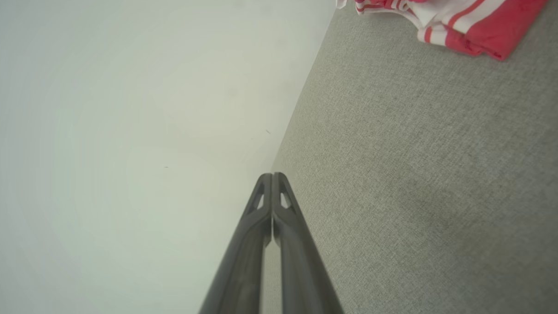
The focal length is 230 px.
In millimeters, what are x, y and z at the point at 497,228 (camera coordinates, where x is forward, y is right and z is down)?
(115, 119, 38)

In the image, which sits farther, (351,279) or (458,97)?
(351,279)

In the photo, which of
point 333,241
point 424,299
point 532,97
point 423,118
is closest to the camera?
point 532,97

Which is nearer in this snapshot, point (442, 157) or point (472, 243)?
point (472, 243)

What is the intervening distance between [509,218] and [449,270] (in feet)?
0.150

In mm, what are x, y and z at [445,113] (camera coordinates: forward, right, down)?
(158, 117, -30)

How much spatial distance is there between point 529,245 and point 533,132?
5.8 cm

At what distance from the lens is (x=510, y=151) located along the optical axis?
0.118 m

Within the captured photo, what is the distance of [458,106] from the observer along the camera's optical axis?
0.151 meters

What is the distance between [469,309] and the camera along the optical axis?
0.116 metres

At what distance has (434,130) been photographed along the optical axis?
0.537 feet

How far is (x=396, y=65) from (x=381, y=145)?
77 mm

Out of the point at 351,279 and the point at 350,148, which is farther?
the point at 350,148

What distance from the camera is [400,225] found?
0.168 metres

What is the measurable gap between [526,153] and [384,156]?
3.83 inches

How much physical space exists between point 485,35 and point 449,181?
86 millimetres

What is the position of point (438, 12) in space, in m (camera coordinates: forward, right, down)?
(0.143, 0.100, -0.091)

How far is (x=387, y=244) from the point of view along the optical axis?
0.173 metres

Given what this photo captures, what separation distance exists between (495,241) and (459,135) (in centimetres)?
6.7

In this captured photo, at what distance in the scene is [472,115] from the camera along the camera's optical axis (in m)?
0.141

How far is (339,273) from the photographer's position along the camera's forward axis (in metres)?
0.212

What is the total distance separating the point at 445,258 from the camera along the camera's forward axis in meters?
0.134

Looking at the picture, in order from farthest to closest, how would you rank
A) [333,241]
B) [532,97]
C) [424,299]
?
[333,241] → [424,299] → [532,97]
